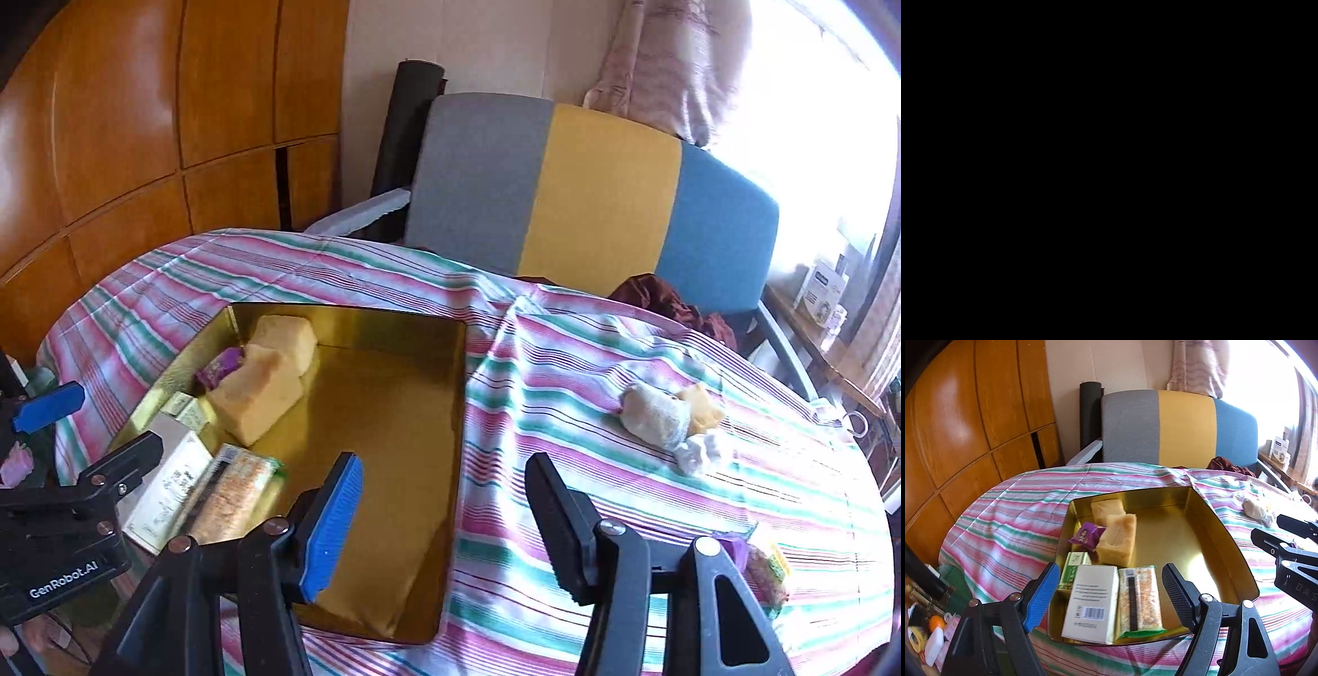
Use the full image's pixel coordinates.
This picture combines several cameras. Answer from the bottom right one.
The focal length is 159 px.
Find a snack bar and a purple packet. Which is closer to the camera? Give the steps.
Snack bar: at (1141, 601), depth ≈ 17.9 cm
Purple packet: at (1087, 535), depth ≈ 27.6 cm
Depths: 17.9 < 27.6
Closer to the camera: snack bar
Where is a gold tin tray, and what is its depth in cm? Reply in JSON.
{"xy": [1202, 547], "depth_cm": 26.0}
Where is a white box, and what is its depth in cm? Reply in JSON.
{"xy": [1091, 603], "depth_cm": 15.8}
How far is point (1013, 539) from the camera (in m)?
0.33
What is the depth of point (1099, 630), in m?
0.13
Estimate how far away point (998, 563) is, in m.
0.28
